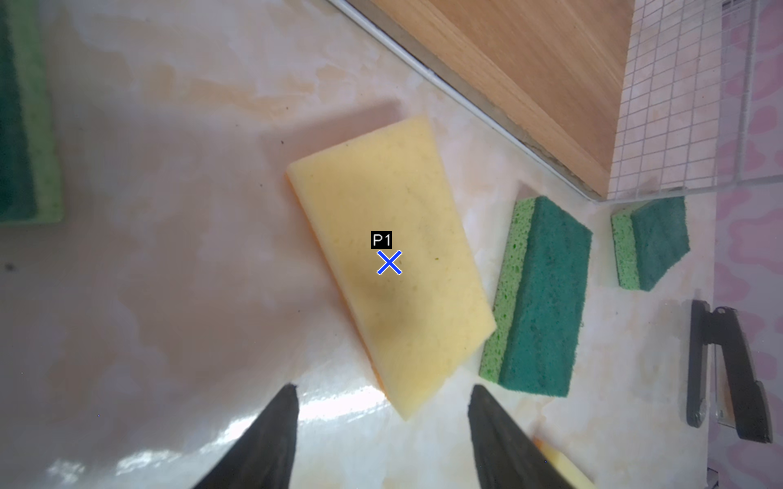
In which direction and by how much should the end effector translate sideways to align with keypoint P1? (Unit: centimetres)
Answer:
0.5 to the right
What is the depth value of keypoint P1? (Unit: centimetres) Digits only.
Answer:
12.0
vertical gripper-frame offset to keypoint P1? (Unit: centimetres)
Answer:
2.7 up
